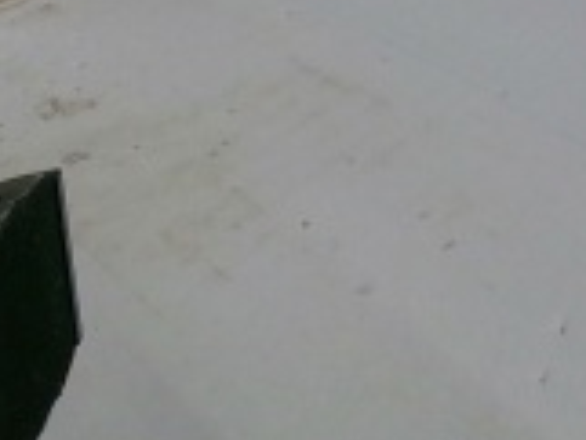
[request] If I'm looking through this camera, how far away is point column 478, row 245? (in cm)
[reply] 24.3cm
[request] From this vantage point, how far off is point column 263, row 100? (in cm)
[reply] 29.7cm
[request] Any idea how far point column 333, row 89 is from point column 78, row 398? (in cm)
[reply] 15.7cm
